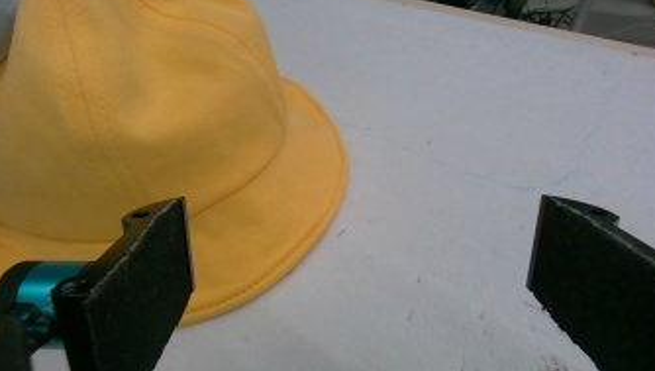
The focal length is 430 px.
- I'm wondering how far the point at (x=77, y=173) is from the hat @ (x=114, y=116). Use mm.
= 26
- Estimate the camera's range to the hat @ (x=114, y=116). Use mm.
= 145
- Find the depth of the point at (x=185, y=342). Use mm.
= 161
- please estimate depth for the point at (x=508, y=205)
Use mm.
= 213
- closest to cam between the point at (x=450, y=287) and the point at (x=77, y=173)?
= point at (x=77, y=173)
- depth of the point at (x=63, y=169)
Use mm.
= 150
- I'd like the distance from the camera to the point at (x=110, y=24). Use mm.
= 158
